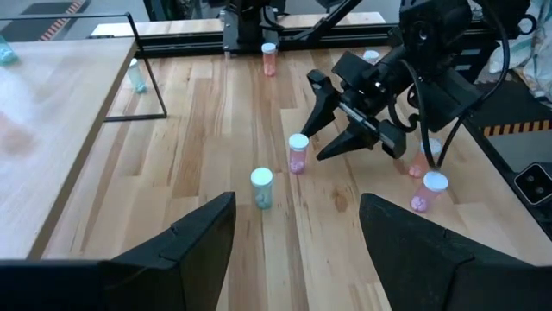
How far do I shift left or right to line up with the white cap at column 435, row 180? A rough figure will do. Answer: It comes to 177 millimetres right.
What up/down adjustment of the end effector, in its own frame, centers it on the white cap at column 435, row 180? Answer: It's 83 millimetres down.
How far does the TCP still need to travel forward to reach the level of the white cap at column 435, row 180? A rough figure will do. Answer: About 206 millimetres.
